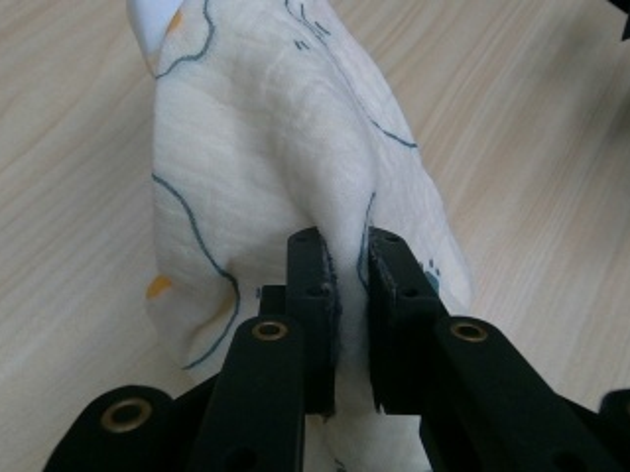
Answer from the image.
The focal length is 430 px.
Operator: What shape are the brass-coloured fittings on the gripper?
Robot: Round, like rings
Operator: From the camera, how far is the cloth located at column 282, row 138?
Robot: From the look of it, the cloth located at column 282, row 138 is 0.091 m from the camera.
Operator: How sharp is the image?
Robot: Slightly soft and grainy
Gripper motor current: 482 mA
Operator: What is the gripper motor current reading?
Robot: The gripper motor current is 482 mA.
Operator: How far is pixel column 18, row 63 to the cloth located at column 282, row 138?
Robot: The distance from pixel column 18, row 63 to the cloth located at column 282, row 138 is 0.166 m.
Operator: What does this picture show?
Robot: A black two-fingered gripper is pinching a white cloth with dark blue lines and orange spots above a pale wood-grain surface.
